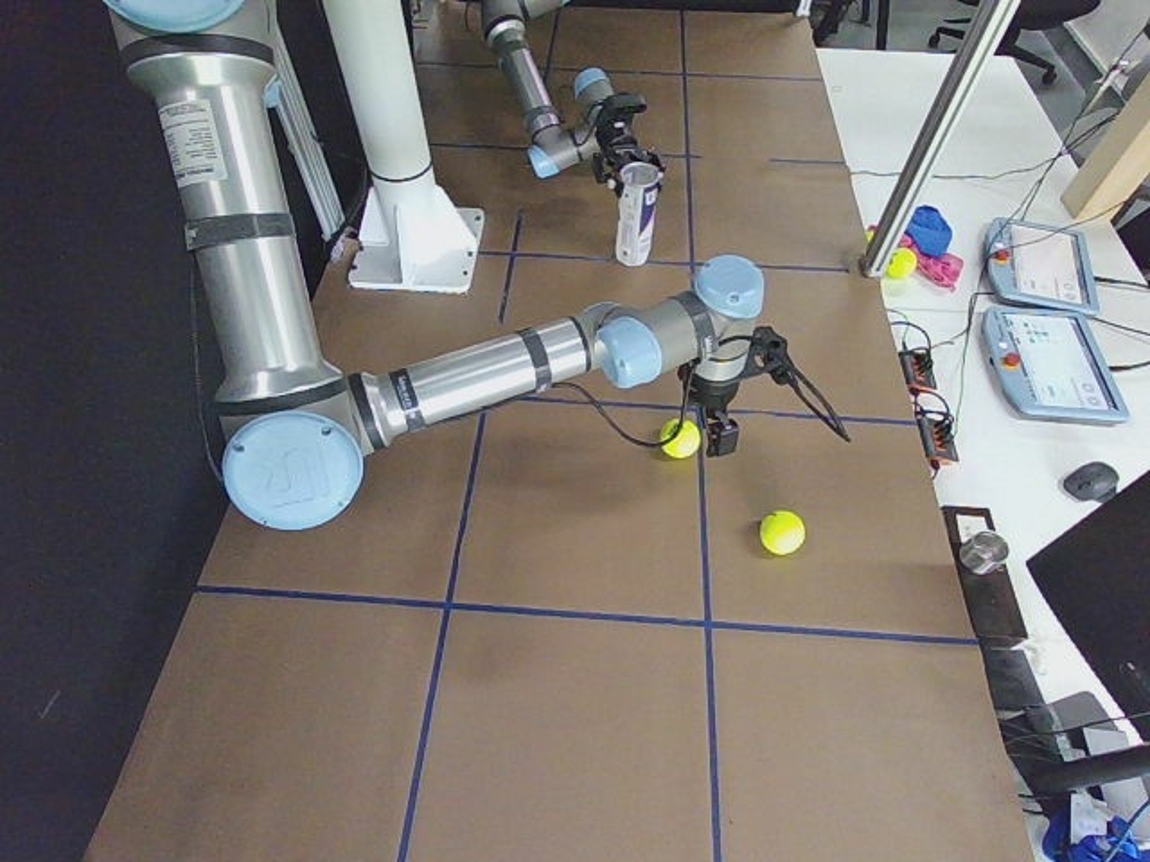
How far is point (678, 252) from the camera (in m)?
1.488
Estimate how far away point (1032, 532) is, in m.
1.203
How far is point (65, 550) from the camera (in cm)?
86.8
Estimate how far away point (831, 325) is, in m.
1.357
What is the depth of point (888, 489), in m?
1.137
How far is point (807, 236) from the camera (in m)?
1.514
